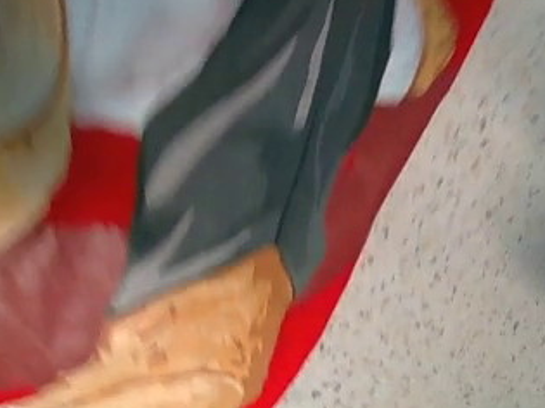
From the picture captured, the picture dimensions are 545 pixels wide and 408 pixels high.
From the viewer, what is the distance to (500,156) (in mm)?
248

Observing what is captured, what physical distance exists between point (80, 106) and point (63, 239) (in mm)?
25

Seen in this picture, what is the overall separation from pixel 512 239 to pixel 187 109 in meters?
0.19

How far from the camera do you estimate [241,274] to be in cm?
15.4

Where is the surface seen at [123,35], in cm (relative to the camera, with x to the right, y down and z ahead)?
(-2.5, -2.8, 11.4)

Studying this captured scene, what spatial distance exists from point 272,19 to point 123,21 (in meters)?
0.03

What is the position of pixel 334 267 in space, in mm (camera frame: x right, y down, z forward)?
(16, 16, 174)

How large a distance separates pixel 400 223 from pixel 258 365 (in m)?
0.09

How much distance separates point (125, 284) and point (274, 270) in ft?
0.13

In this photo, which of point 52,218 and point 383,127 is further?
point 383,127

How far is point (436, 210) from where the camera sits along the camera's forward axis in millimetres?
240

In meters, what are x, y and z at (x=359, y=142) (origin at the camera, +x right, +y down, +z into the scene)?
(0.021, -0.015, 0.167)

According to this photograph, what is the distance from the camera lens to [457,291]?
0.875ft

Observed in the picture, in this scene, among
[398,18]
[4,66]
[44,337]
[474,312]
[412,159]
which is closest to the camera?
[4,66]

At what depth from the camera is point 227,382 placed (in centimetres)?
16.7

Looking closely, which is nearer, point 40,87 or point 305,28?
point 40,87

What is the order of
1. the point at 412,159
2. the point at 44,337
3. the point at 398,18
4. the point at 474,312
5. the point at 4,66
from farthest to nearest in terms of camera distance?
the point at 474,312, the point at 412,159, the point at 398,18, the point at 44,337, the point at 4,66

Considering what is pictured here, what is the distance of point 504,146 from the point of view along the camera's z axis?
0.25 m

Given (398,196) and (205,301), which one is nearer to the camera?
(205,301)

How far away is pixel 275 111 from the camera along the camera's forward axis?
0.14 m

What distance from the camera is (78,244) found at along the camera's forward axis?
12.6 centimetres

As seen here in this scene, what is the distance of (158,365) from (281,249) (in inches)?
1.53

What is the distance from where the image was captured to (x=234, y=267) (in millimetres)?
152
